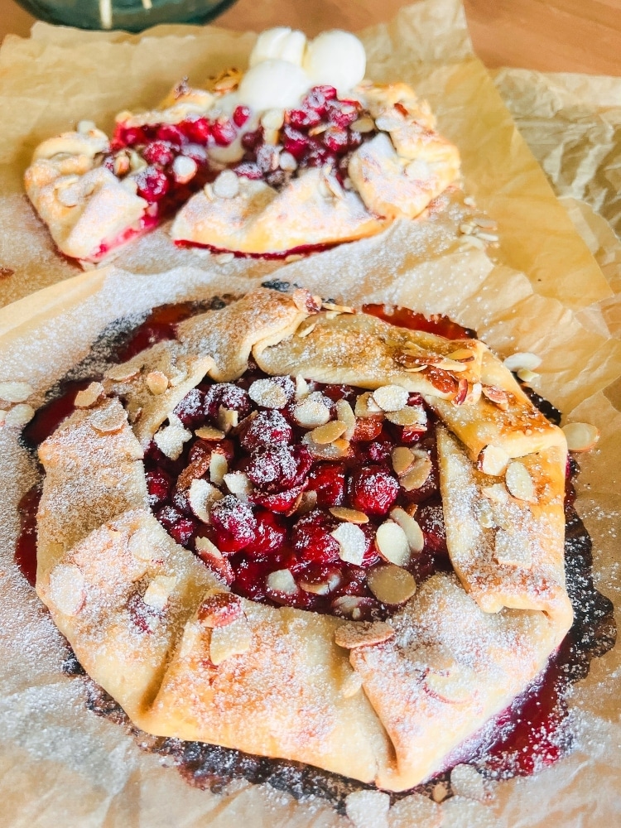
Operator: Tell me the width of the red cherry near column 233, row 524 in the real world. Answer in cm.
Robot: 2.0 centimeters
Operator: How wide is the tart cherry filling near column 304, row 493, so I know how far to open the claw? Answer in cm.
Robot: 11.1 centimeters
Operator: How wide is the egg-washed crust near column 297, row 648 from the gripper's point of view? Answer in cm.
Robot: 18.8 centimeters
Operator: Estimate the camera's range to the toasted almond flake near column 363, row 633. Answer in cm.
Robot: 35.6 centimeters
Operator: Please, the length of the toasted almond flake near column 363, row 633? Answer in cm.
Robot: 2.0 centimeters
